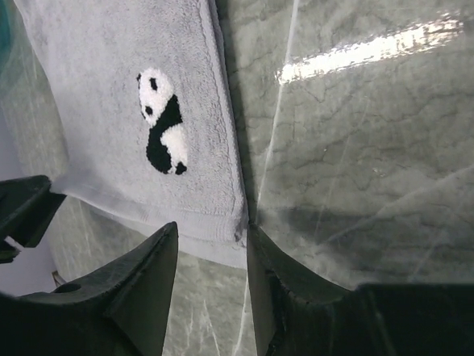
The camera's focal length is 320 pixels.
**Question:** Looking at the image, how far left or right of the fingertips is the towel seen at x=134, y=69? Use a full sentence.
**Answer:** The sideways correction needed to align the end effector with the towel seen at x=134, y=69 is 5.3 centimetres left.

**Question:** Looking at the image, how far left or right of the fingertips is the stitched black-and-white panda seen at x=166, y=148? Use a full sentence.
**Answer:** The sideways correction needed to align the end effector with the stitched black-and-white panda seen at x=166, y=148 is 3.1 centimetres left.

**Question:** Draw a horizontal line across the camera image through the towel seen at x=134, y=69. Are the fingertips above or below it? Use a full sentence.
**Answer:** In the camera image, the fingertips are below the towel seen at x=134, y=69.

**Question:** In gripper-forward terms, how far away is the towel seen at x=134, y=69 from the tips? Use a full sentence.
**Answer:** The axial distance from the jaws to the towel seen at x=134, y=69 is 11.0 centimetres.

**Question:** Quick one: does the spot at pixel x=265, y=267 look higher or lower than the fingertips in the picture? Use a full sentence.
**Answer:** In the picture, the spot at pixel x=265, y=267 appears lower than the fingertips.

